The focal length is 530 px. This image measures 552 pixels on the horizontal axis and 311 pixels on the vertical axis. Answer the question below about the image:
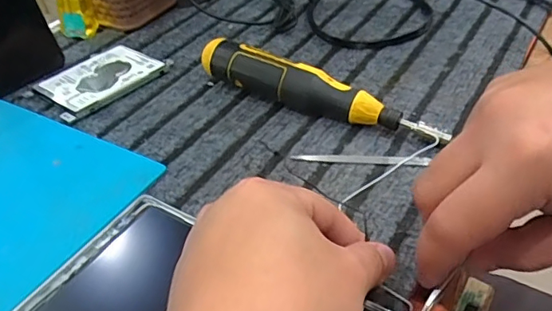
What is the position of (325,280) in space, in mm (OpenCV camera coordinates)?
(19, 49, 206)

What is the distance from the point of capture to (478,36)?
1.696ft

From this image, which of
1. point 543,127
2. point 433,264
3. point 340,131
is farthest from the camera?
point 340,131

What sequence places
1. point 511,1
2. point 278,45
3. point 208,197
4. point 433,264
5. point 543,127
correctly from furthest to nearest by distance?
point 511,1 → point 278,45 → point 208,197 → point 433,264 → point 543,127

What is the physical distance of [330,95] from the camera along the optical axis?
40.9cm

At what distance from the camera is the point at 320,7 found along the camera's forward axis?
57.7cm

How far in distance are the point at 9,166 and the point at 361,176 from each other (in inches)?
10.19

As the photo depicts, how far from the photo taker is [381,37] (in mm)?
523

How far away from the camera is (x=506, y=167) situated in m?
0.212

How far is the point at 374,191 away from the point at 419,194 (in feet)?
0.339

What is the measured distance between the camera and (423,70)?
18.63 inches

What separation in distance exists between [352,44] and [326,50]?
25 mm

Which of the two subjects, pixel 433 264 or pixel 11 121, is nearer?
pixel 433 264

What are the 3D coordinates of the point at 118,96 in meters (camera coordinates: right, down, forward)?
(-0.136, -0.051, 0.454)

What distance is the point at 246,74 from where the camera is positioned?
433 millimetres

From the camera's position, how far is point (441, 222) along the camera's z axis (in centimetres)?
23.0

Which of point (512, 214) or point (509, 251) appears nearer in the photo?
point (512, 214)

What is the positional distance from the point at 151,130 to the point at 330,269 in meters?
0.251

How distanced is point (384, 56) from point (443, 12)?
0.112 metres

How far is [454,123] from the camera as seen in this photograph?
0.412 m

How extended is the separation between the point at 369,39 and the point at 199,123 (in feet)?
0.651

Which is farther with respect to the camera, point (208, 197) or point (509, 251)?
point (208, 197)

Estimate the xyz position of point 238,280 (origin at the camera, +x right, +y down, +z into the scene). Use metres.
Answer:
(-0.013, 0.045, 0.190)
